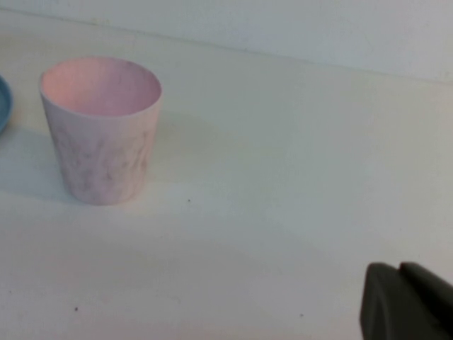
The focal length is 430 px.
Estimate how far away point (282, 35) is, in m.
0.564
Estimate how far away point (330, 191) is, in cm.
38.8
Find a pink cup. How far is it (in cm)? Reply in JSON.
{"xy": [102, 130], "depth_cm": 26.3}
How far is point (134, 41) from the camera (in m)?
0.539
